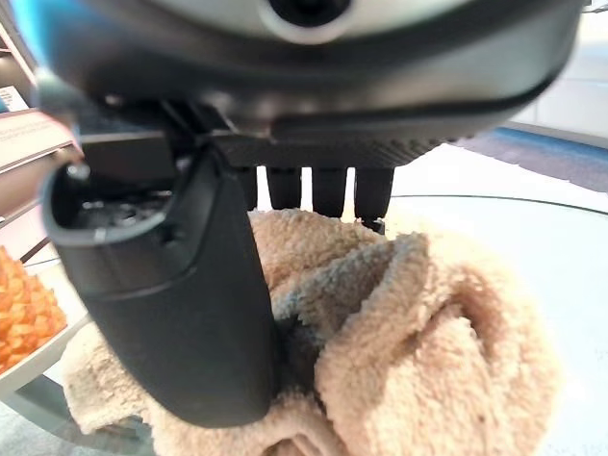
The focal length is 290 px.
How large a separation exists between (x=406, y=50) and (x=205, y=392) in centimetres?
7.8

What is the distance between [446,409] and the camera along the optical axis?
2.75 inches

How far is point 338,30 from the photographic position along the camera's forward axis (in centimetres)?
4.3

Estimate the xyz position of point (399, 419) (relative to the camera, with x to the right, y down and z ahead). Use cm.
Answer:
(2.3, 4.7, 6.9)

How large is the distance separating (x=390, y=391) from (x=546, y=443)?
0.061 meters

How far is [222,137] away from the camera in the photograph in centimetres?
6.0

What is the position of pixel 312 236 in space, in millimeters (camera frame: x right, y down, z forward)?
(2, 3, 98)

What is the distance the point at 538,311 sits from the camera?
0.081 metres

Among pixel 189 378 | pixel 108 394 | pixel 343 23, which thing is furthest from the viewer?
pixel 108 394

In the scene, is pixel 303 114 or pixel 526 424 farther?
pixel 526 424

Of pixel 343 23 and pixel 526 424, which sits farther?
pixel 526 424

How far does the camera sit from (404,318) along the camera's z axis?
7.2 centimetres

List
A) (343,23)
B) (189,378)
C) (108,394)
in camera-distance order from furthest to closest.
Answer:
(108,394), (189,378), (343,23)

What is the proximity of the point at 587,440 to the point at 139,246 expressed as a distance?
152 millimetres

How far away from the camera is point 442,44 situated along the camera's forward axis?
0.044 m

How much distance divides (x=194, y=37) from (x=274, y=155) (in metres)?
0.035

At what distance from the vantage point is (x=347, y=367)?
0.070m

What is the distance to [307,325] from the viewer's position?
0.250ft

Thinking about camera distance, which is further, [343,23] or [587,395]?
[587,395]

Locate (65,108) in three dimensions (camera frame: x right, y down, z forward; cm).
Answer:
(-3.9, -1.9, 4.7)

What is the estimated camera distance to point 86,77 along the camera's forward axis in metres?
0.046

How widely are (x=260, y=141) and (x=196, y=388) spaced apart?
2.28 inches

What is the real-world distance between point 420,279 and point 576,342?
0.110 meters
